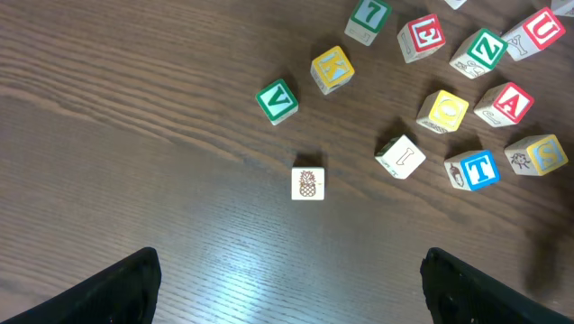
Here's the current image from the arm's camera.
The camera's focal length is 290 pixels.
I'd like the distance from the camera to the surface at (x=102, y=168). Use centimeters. 30.7 cm
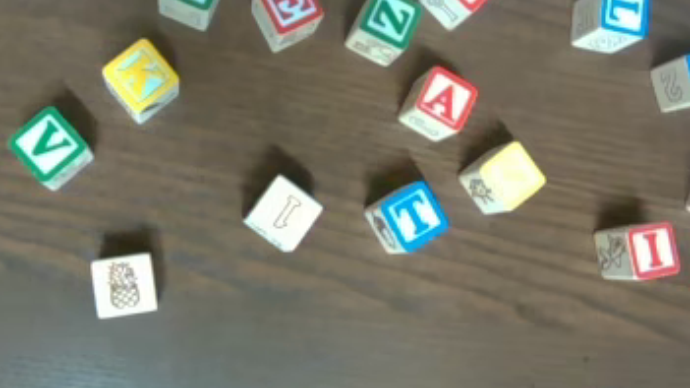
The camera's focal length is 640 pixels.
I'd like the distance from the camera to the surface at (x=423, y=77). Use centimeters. 37.7 cm
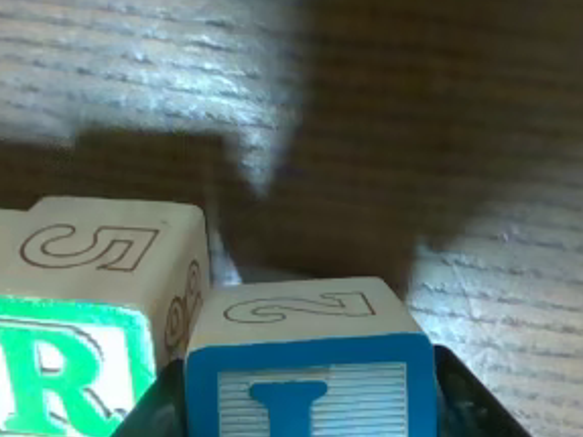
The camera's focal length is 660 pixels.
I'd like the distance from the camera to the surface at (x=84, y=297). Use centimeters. 8.7 cm
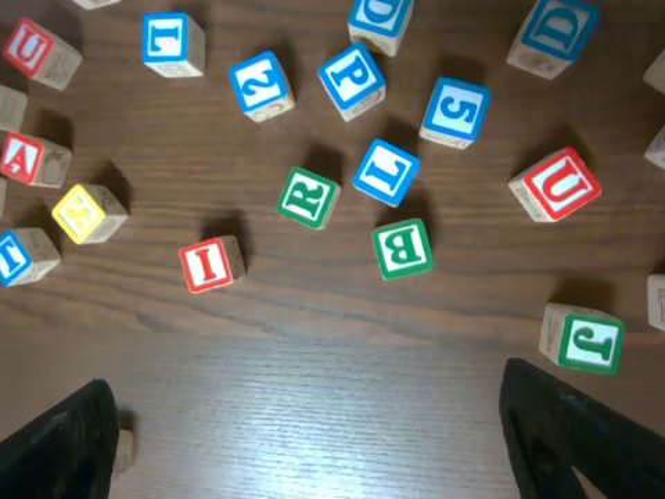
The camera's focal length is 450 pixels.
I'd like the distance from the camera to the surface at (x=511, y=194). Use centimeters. 28.4 cm
